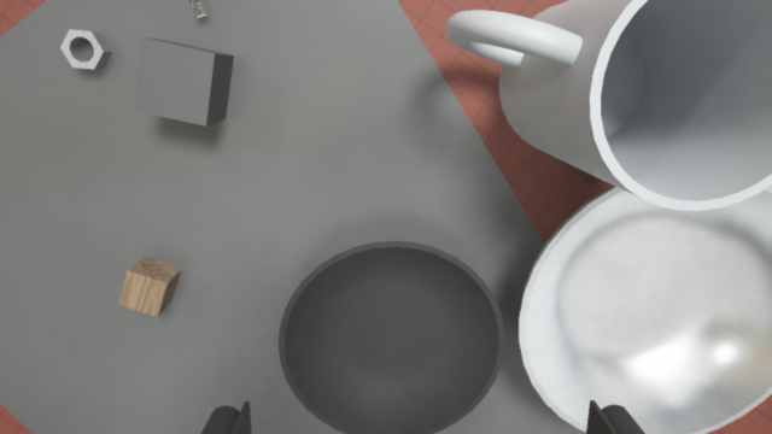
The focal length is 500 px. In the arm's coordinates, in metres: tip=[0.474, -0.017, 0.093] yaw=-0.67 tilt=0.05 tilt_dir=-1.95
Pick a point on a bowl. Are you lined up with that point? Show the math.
Bowl: pixel (391, 340)
Going straight down, the gripper lands at: (395, 247)
Error right in the image ~ -0.001 m
Error up in the image ~ -0.061 m
Image right, in the arm's axes = (cos(yaw), sin(yaw)) = (cos(-0.67), sin(-0.67)) = (0.784, -0.621)
Image up, in the arm's axes = (-sin(yaw), cos(yaw)) = (0.621, 0.784)
Move = error right * image right + error up * image up = -0.001 * (0.784, -0.621) + (-0.061) * (0.621, 0.784) = (-0.039, -0.047) m
Target = tip + move = (0.474, -0.017) + (-0.039, -0.047) = (0.435, -0.064) m
Distance to move = sqrt((-0.039)**2 + (-0.047)**2) = 0.061 m
Lined up (within 0.02 m)? 0.061 >= 0.02, so no
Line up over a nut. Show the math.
Nut: pixel (75, 50)
Going straight down, the gripper lands at: (395, 247)
Error right in the image ~ -0.145 m
Error up in the image ~ 0.089 m
Image right, in the arm's axes = (cos(yaw), sin(yaw)) = (cos(-0.67), sin(-0.67)) = (0.784, -0.621)
Image up, in the arm's axes = (-sin(yaw), cos(yaw)) = (0.621, 0.784)
Move = error right * image right + error up * image up = -0.145 * (0.784, -0.621) + 0.089 * (0.621, 0.784) = (-0.058, 0.160) m
Target = tip + move = (0.474, -0.017) + (-0.058, 0.160) = (0.416, 0.143) m
Distance to move = sqrt((-0.058)**2 + 0.160**2) = 0.170 m
Lined up before the move (within 0.02 m)? 0.170 >= 0.02, so no
